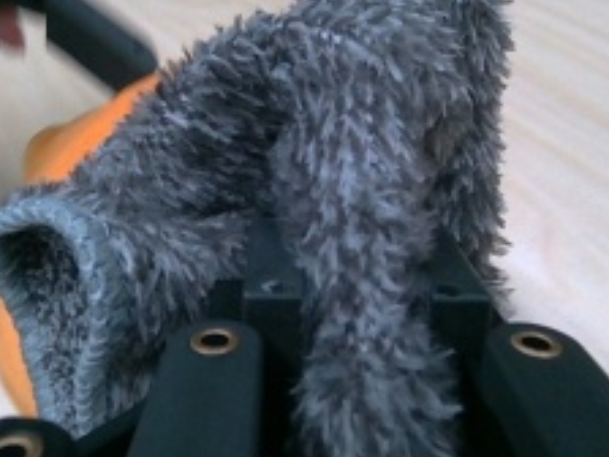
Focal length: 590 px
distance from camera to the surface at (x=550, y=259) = 8.5 in
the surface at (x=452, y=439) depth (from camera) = 2.9 in
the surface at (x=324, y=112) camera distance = 3.4 in
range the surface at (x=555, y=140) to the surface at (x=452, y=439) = 8.3 in
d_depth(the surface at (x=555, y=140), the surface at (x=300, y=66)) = 6.5 in
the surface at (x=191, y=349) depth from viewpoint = 2.7 in
